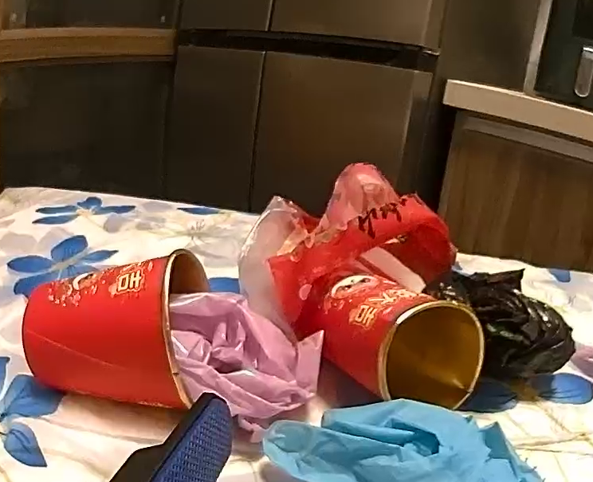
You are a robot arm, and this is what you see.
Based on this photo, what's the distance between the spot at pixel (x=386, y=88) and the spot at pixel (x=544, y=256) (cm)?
Approximately 42.9 cm
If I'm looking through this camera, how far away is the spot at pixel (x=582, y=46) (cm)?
Approximately 90.5 cm
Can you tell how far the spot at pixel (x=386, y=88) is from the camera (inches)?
Approximately 32.3 in
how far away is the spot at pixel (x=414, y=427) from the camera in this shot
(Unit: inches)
Approximately 6.7 in
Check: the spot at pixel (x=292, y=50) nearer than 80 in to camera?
Yes
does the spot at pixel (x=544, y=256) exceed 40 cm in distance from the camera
Yes
